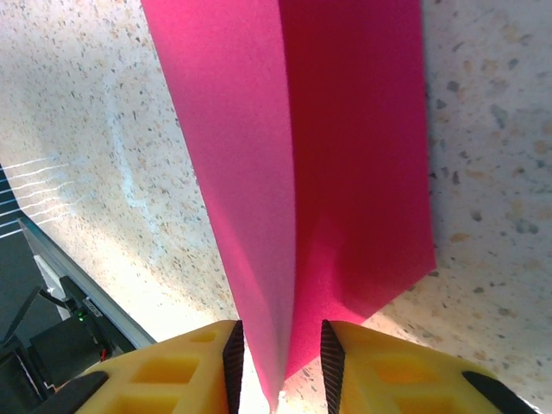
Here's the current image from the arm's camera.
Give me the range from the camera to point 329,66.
2.7 in.
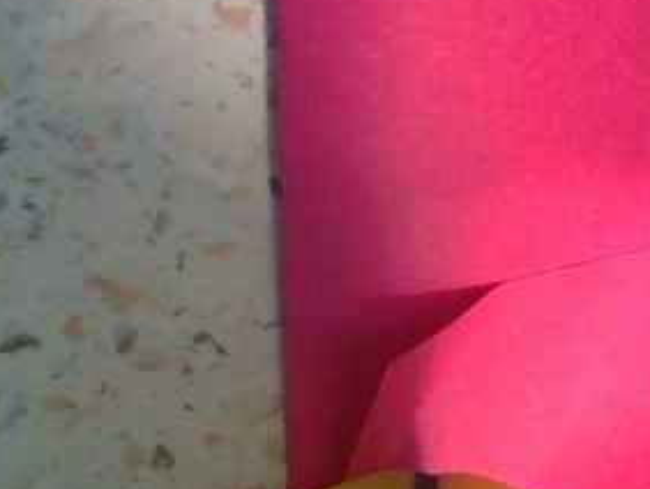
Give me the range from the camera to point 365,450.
3.6 in.
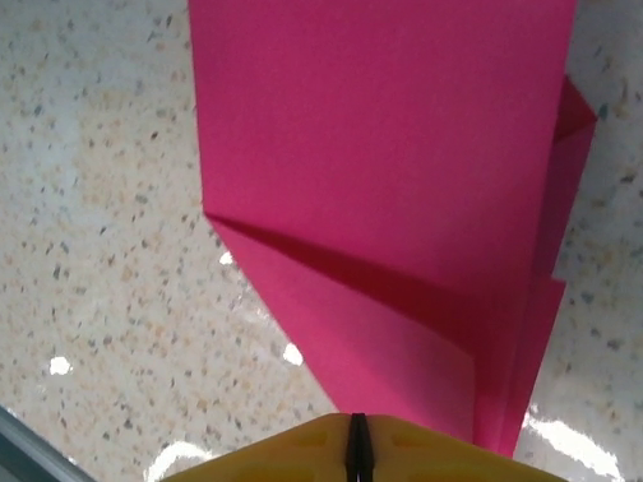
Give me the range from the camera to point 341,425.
3.2 in.
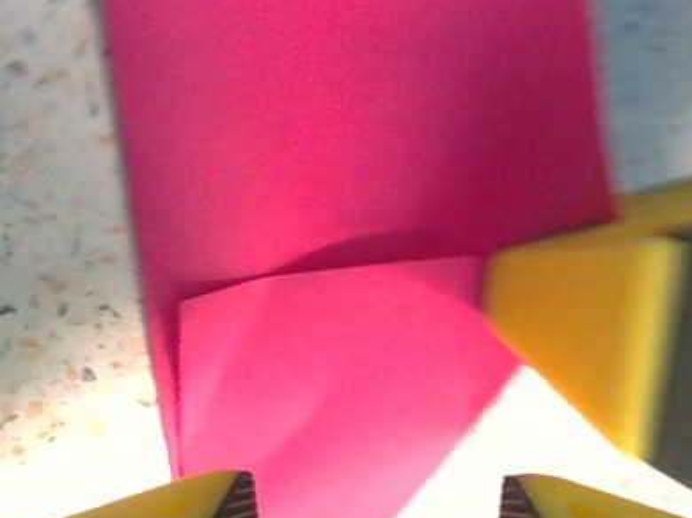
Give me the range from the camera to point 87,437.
4.7 in.
